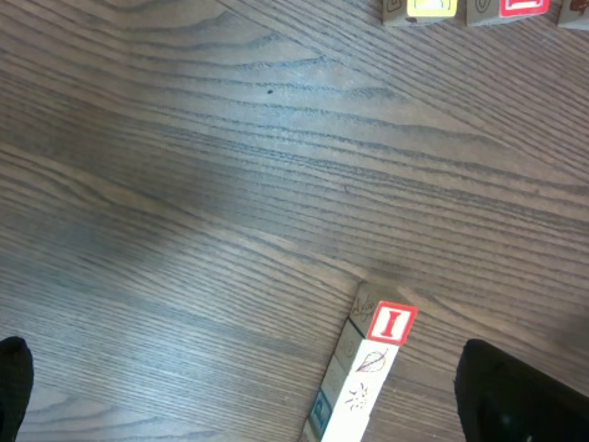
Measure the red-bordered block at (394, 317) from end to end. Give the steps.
True span ≈ 2.9 cm
Endpoints: (386, 342), (399, 303)
Span in pixels = √((399 − 386)² + (342 − 303)²) = 41 px
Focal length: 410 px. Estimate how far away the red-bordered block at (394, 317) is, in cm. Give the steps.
Distance = focal length × true span ÷ span in pixels = 410 × 2.9 ÷ 41 = 29.0 cm
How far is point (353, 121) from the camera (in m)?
0.267
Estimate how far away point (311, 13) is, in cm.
24.6
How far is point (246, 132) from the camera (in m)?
0.260
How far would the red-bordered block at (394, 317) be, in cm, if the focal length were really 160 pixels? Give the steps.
Distance = focal length × true span ÷ span in pixels = 160 × 2.9 ÷ 41 = 11.3 cm
